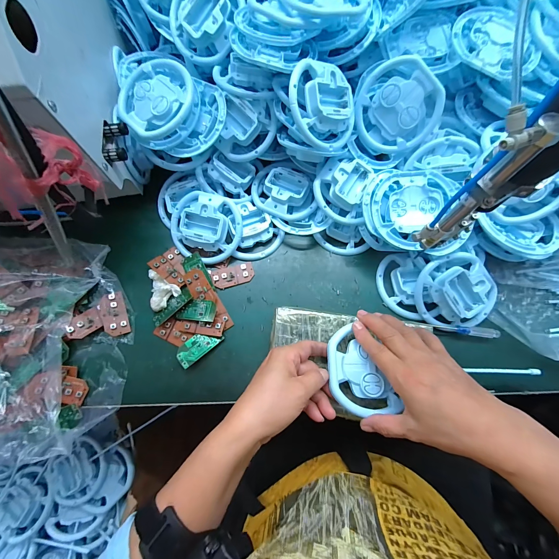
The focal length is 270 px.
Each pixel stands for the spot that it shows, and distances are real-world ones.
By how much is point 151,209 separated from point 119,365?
0.234 meters

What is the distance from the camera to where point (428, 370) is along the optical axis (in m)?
0.253

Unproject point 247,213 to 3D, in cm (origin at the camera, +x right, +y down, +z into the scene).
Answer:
(-4.9, -10.0, 40.4)

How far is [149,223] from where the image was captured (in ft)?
1.387

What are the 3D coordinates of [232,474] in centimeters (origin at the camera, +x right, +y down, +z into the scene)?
(-4.2, 17.2, 23.7)

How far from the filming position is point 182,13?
347mm

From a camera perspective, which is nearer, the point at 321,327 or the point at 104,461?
the point at 321,327

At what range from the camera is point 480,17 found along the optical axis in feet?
1.064

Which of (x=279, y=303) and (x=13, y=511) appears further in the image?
(x=13, y=511)

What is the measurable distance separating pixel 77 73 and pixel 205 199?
0.603ft

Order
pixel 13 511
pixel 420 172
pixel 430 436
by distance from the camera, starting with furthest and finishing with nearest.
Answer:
pixel 13 511 → pixel 420 172 → pixel 430 436

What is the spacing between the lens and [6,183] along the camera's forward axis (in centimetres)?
17.5

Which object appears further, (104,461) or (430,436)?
(104,461)

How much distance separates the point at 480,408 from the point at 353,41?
0.449m

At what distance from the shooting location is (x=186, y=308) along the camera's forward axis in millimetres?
368

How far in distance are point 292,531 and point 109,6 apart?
0.685m

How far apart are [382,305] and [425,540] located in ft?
0.785

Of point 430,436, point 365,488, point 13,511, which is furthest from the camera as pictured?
point 13,511

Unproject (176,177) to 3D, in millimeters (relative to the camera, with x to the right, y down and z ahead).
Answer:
(-162, -159, 421)

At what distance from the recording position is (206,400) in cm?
34.3

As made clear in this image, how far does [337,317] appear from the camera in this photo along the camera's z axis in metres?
0.351

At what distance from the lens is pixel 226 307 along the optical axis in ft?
1.236

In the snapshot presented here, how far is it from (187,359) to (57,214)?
8.28 inches
